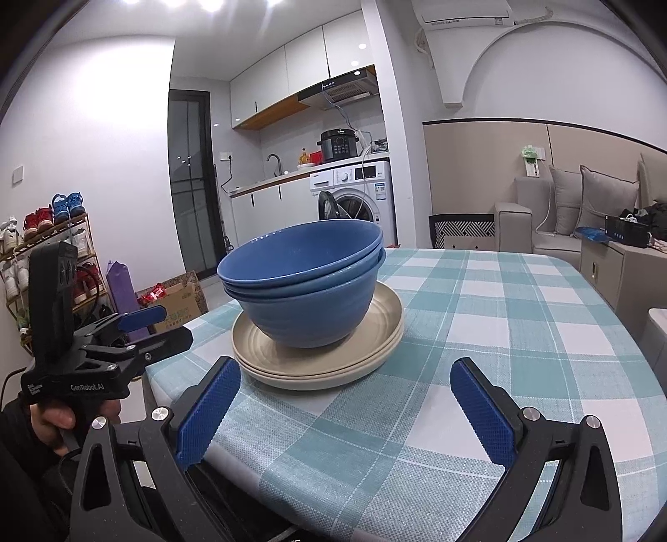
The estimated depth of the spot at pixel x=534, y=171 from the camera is 132.2 cm.
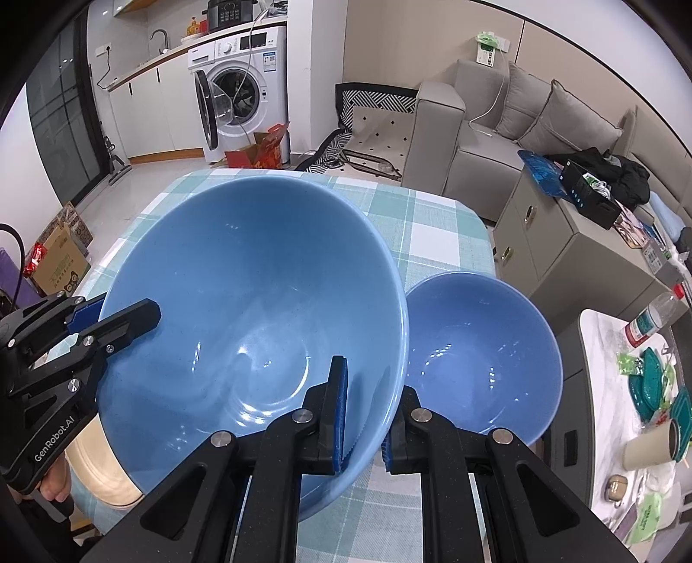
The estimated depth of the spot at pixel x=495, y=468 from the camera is 5.3 cm.
